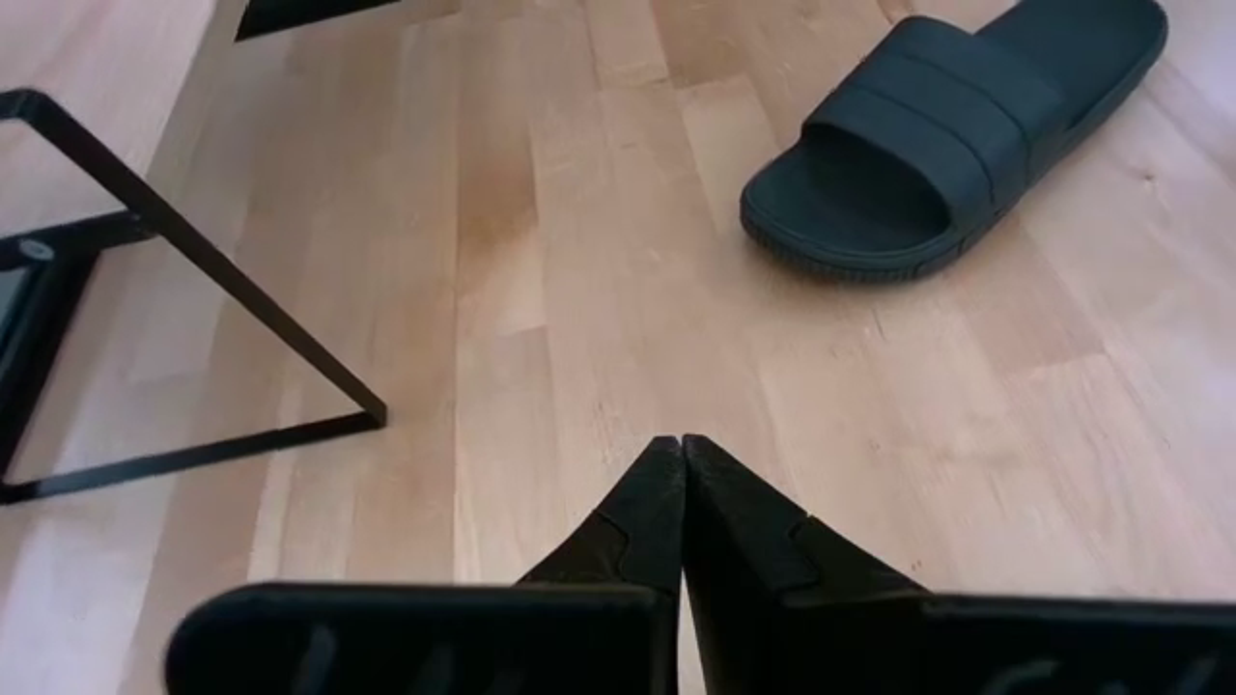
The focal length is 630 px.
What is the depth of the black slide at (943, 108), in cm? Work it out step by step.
Physical size ≈ 9.3 cm
Edge pixels: (880, 45), (1025, 189)
Apparent size = √((1025 - 880)² + (189 - 45)²) = 204 px
Depth = focal length × physical size / apparent size = 630 × 9.3 / 204 = 28.7 cm
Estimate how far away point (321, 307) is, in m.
0.341
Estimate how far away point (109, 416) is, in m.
0.326
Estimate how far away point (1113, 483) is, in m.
0.230
